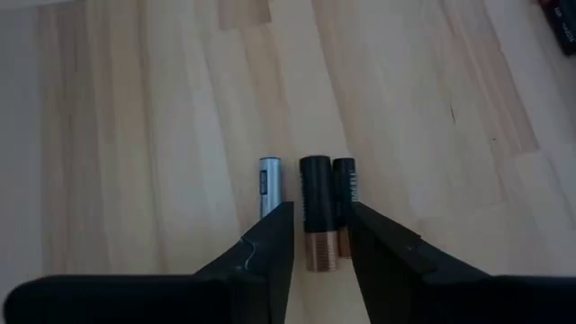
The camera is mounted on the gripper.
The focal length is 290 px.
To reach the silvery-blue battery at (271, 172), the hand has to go left.
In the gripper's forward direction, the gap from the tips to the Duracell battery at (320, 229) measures 1cm.
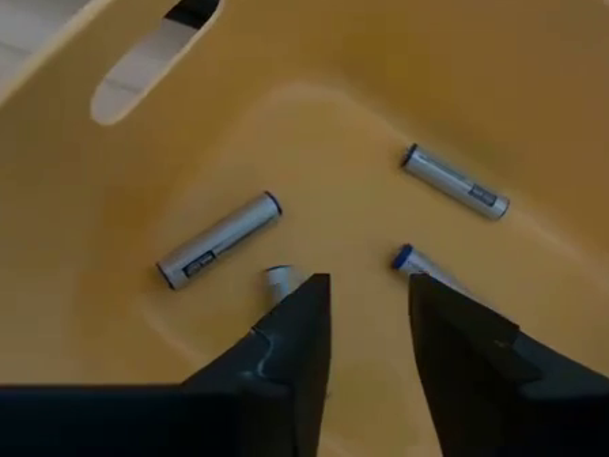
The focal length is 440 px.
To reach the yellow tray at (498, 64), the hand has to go right.
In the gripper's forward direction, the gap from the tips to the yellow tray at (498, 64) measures 5cm.
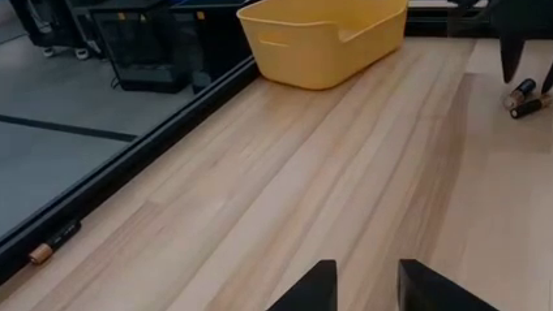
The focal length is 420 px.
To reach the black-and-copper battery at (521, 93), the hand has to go right.
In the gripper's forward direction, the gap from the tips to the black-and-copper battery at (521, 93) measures 32cm.
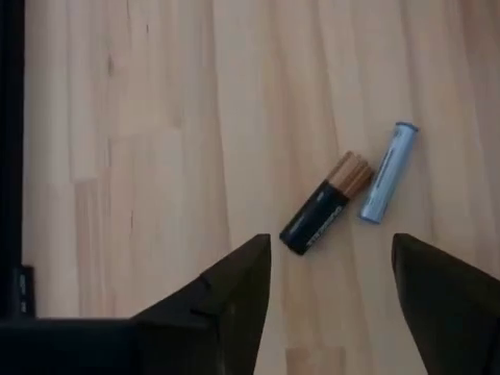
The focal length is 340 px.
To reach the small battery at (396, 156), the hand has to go right.
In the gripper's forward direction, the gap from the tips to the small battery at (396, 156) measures 3cm.
